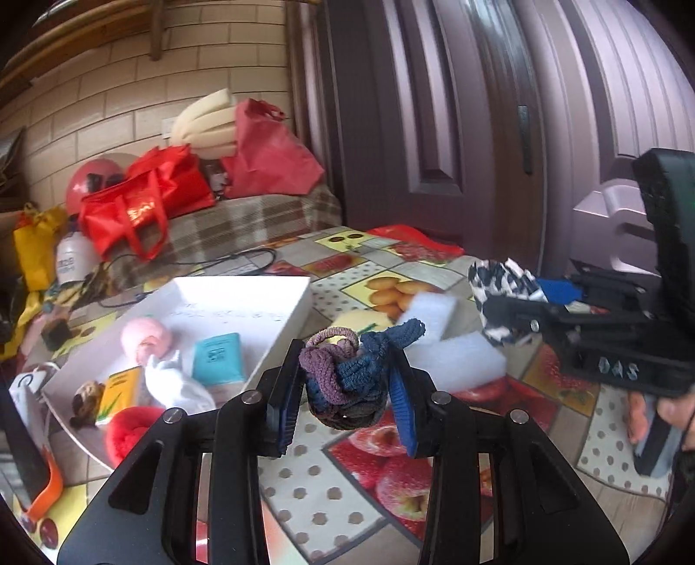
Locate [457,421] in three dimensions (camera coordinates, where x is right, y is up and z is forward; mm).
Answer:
(33, -40, 65)

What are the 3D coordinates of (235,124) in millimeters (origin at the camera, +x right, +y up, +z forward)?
(-330, 486, 663)

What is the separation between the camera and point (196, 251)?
656 millimetres

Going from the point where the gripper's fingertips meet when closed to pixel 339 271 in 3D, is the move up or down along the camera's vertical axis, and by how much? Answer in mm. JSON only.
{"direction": "up", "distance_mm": 56}

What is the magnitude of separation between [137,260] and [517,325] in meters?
0.792

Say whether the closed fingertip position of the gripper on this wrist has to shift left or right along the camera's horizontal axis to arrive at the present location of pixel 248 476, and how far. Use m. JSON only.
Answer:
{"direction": "left", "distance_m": 0.022}

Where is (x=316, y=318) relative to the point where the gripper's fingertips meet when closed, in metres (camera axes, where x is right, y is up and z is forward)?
(-0.033, -0.008, 0.200)

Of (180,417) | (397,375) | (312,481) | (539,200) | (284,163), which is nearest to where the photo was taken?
(180,417)

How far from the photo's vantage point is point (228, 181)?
0.768 meters

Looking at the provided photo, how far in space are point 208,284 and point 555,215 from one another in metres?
0.716

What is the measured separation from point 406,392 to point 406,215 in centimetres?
86.9

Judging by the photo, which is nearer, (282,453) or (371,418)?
(282,453)

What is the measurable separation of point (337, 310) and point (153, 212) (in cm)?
54.8

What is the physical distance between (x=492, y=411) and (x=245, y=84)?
1.262 metres

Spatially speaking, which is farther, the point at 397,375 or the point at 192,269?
the point at 192,269

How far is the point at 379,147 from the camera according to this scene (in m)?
0.854

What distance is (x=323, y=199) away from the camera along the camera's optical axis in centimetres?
78.6

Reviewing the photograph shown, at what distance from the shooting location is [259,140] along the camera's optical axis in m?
0.663

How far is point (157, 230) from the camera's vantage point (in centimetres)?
56.6

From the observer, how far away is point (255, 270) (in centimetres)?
52.0

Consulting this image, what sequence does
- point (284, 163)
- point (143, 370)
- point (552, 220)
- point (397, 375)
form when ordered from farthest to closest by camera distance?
1. point (284, 163)
2. point (552, 220)
3. point (143, 370)
4. point (397, 375)

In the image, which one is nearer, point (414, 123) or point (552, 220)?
point (552, 220)

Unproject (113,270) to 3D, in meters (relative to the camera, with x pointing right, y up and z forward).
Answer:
(-0.629, 0.039, 0.530)

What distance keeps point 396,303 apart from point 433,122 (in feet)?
2.055

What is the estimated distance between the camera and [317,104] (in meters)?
0.783

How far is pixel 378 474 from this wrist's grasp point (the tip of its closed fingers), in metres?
0.090

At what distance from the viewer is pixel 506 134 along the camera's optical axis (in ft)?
1.306
